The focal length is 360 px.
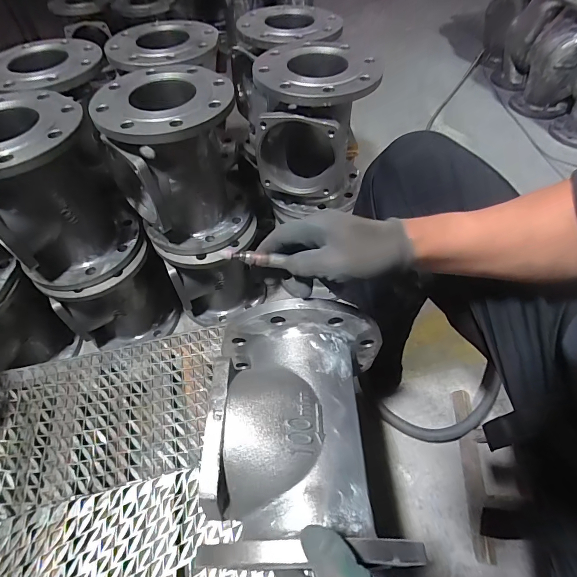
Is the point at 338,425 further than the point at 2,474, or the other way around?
the point at 2,474

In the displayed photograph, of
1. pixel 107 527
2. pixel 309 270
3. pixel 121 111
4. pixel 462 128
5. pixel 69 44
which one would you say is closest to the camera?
pixel 309 270

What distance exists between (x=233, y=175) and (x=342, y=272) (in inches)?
31.95

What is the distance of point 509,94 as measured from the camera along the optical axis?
59.99 inches

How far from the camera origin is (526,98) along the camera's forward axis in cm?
147.7

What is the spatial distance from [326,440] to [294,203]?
0.499 m

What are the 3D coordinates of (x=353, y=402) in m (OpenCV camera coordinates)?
(0.074, 0.130, 0.406)

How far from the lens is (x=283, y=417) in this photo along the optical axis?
353 millimetres

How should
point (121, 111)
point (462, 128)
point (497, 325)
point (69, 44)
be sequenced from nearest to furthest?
point (497, 325) → point (121, 111) → point (69, 44) → point (462, 128)

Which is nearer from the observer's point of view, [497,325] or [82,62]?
[497,325]

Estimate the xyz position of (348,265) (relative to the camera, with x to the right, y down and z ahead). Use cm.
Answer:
(5.7, -2.1, 33.6)

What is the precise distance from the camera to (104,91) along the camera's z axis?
0.556 metres

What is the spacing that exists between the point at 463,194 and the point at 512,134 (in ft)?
4.203

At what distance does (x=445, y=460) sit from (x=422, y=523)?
11.9cm

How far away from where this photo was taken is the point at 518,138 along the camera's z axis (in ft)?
4.716

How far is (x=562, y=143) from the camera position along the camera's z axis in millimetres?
1301

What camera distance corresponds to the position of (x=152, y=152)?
1.778 feet

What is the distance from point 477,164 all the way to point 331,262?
0.279 m

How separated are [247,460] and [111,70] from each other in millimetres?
686

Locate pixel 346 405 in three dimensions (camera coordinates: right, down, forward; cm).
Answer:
(6.4, 12.9, 39.3)

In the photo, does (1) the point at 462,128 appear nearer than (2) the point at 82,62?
No

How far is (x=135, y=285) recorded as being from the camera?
2.473 ft

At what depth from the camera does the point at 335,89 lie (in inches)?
21.37
